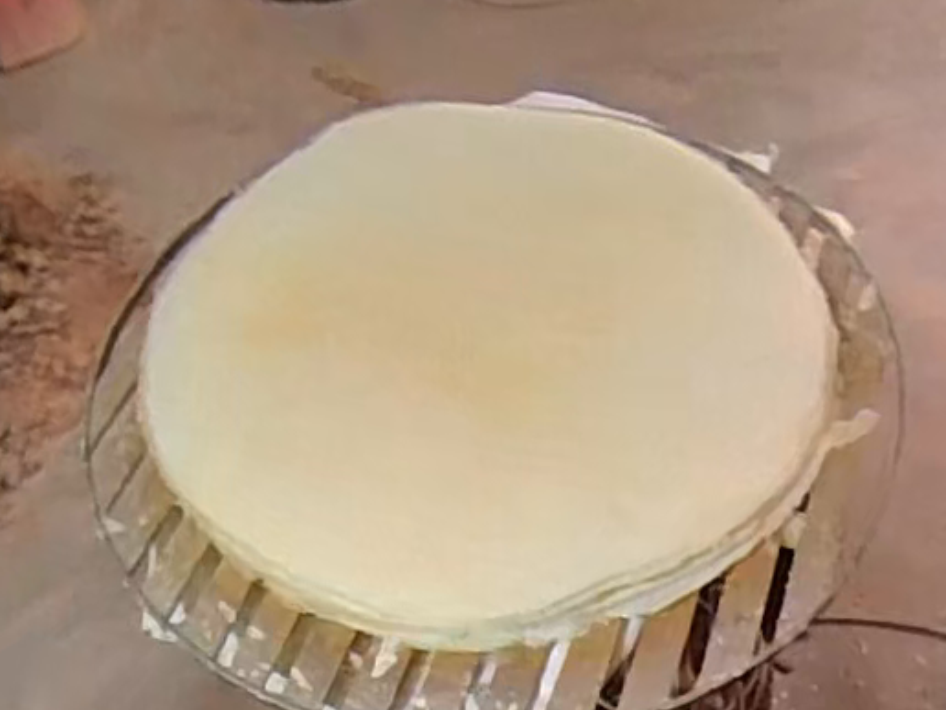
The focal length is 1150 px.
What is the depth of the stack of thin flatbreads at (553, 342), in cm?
66.8
